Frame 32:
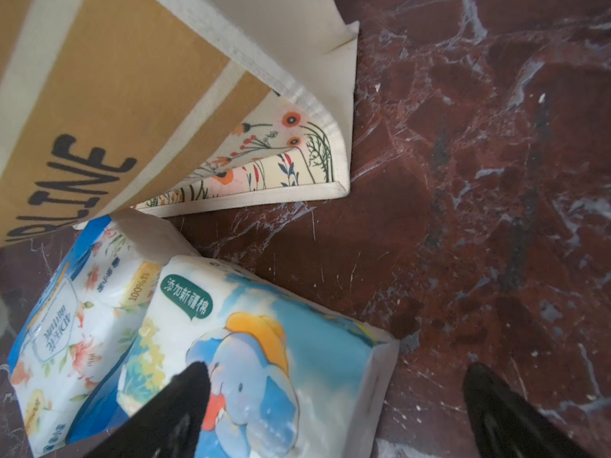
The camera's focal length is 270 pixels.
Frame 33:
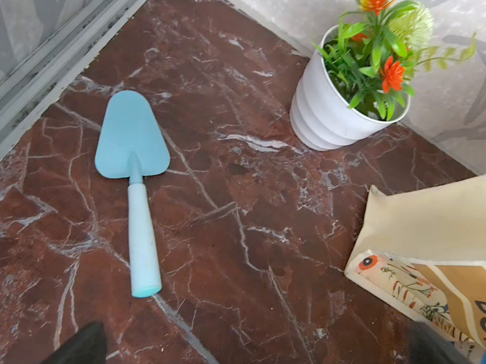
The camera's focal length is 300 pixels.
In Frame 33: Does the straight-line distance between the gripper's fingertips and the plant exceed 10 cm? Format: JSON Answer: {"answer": true}
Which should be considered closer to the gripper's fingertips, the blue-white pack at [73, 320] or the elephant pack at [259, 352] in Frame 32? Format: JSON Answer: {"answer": "elephant pack"}
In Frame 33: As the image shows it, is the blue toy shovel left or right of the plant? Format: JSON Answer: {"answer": "left"}
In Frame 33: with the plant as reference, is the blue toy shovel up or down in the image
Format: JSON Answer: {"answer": "down"}
